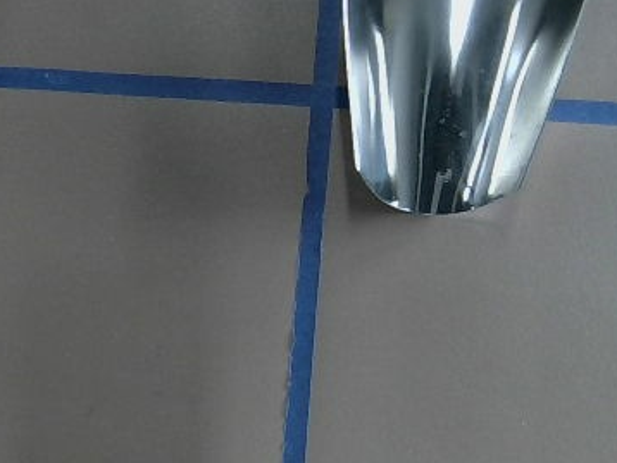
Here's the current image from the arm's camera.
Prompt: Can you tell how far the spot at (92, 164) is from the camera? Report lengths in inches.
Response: 14.1 inches

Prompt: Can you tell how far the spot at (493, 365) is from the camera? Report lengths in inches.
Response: 14.0 inches

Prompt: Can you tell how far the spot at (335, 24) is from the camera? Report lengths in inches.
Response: 14.4 inches

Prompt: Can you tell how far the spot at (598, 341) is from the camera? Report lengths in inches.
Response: 14.1 inches

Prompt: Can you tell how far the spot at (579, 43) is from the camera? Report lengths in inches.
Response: 14.5 inches

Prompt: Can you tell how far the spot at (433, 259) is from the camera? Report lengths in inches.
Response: 14.1 inches

